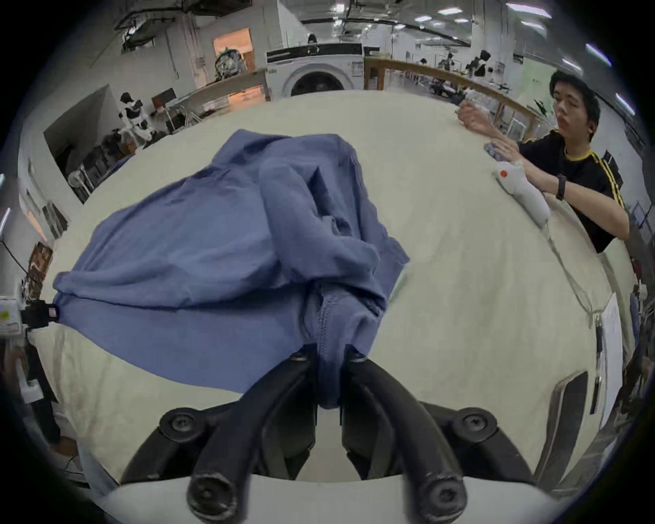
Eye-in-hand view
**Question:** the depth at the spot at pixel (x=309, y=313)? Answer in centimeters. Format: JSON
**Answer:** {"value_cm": 17.8}

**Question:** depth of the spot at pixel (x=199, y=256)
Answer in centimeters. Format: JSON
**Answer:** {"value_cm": 21.2}

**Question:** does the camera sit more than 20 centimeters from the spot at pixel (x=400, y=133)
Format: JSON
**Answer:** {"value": true}

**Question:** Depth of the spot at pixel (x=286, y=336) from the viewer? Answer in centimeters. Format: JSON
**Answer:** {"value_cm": 17.1}

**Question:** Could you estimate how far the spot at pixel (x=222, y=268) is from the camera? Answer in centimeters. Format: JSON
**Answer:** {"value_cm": 20.0}

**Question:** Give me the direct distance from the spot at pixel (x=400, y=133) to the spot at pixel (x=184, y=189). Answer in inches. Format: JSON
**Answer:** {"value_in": 16.3}

